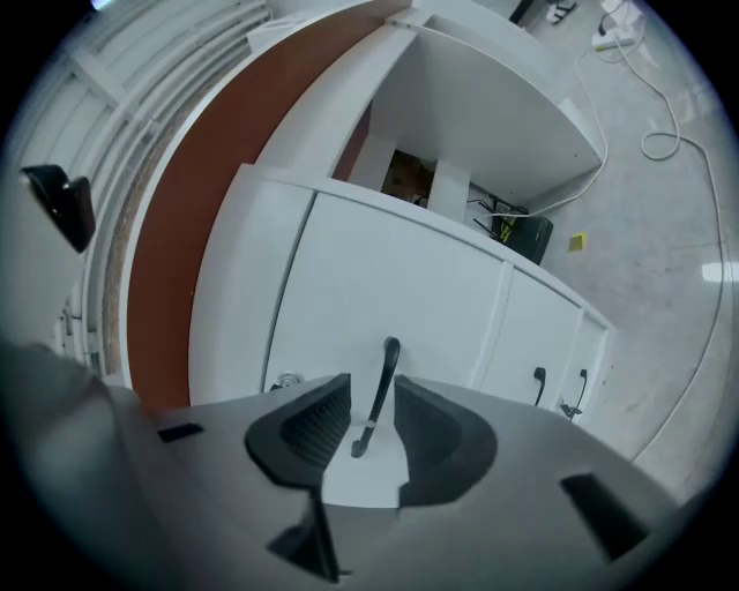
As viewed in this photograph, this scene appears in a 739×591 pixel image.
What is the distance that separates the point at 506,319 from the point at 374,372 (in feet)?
0.404

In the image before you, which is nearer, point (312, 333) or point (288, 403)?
point (288, 403)

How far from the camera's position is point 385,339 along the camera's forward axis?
13.0 centimetres

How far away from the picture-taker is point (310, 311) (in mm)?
127

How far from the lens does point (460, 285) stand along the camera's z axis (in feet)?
0.432

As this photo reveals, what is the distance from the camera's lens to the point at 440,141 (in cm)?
47.1

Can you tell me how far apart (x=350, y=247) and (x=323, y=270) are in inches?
1.04

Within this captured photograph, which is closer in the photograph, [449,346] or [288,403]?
[288,403]

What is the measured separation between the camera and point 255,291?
12.1cm

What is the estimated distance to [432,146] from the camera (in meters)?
0.504

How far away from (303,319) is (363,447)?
0.118m

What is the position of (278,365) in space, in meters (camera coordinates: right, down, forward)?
(-0.073, 0.059, 0.125)

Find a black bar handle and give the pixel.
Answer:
[387,364]

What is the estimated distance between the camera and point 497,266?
0.432 ft

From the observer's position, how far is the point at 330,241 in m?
0.128

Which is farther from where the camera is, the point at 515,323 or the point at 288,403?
the point at 515,323

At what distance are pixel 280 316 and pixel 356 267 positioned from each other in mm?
70

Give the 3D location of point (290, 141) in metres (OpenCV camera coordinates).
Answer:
(-0.075, -0.140, 0.125)
